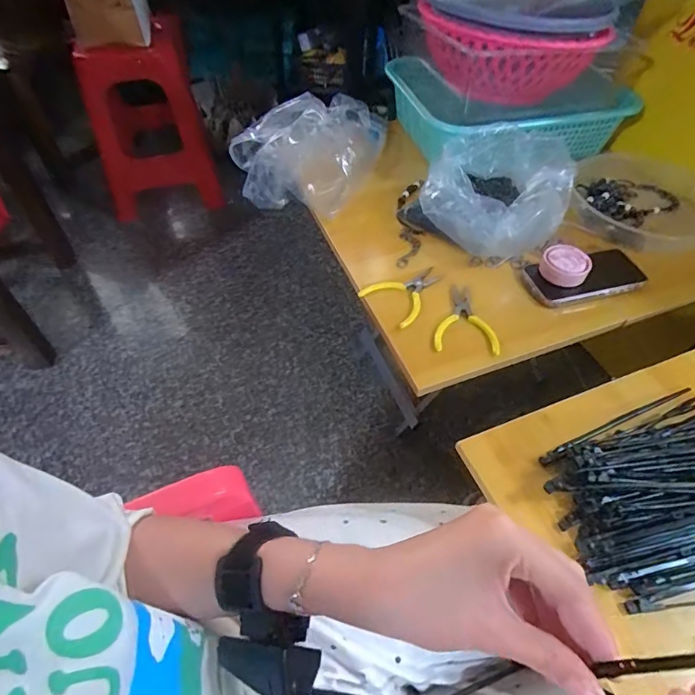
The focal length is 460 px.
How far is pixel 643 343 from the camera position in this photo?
79.0 cm

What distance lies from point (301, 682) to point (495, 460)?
9.38 inches

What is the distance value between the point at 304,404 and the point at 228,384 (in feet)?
0.63

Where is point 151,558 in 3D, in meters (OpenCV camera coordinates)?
(-0.137, 0.147, 0.322)

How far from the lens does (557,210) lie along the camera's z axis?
59.8cm

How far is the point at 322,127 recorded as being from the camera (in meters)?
0.72

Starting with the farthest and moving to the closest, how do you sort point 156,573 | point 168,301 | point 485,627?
1. point 168,301
2. point 156,573
3. point 485,627

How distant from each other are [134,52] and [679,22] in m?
1.20

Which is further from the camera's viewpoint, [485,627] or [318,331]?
[318,331]

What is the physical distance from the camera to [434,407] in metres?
0.97

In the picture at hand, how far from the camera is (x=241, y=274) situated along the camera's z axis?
4.296ft

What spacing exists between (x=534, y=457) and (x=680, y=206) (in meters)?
0.57

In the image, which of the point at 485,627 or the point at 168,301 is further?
the point at 168,301

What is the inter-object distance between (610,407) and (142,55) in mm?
1357

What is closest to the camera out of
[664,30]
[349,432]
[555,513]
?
[555,513]

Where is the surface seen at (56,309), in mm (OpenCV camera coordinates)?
(-780, -103, 1219)

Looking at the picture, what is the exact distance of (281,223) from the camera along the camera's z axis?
4.801 feet

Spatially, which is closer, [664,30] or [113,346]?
[664,30]

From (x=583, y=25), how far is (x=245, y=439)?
925mm

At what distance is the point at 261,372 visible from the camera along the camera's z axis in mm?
1112

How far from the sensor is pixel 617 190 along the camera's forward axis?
28.94 inches

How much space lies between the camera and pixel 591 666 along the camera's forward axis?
0.22 meters

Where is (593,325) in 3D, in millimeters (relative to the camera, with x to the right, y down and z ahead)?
(308, -28, 569)
